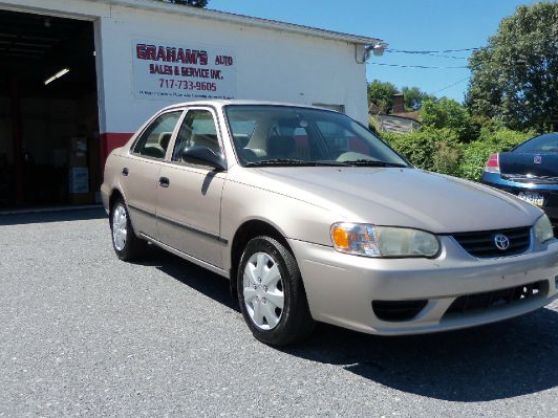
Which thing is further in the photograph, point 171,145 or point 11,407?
point 171,145

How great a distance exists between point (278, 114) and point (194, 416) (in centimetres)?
247

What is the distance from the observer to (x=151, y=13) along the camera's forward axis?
11.2 m

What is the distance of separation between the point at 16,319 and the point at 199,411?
2.01 metres

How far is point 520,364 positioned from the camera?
2.97 meters

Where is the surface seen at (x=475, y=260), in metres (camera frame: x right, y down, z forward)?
(1.01, 0.26, 2.73)

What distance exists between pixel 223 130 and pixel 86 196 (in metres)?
11.5

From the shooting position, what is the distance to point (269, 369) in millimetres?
2940

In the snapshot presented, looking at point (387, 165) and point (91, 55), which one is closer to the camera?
point (387, 165)

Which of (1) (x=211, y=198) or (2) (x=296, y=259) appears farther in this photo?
(1) (x=211, y=198)

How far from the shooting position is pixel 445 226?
2775 mm

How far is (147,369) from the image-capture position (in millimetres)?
2968

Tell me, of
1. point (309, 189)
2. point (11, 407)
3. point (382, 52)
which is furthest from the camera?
point (382, 52)

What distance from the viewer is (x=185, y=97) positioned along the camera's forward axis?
1178cm

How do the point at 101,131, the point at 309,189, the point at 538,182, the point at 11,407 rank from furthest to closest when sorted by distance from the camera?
the point at 101,131 → the point at 538,182 → the point at 309,189 → the point at 11,407

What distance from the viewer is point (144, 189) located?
15.6ft

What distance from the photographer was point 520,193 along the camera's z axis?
6.18 m

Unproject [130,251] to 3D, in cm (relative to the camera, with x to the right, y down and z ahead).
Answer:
(-147, 43, 538)

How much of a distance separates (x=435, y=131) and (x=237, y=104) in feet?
41.1

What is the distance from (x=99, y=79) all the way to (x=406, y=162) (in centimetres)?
834

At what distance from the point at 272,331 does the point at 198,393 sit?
2.00 feet

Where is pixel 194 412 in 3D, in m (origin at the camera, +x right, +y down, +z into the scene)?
(-0.39, 0.94, 2.50)

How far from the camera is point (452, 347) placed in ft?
10.5
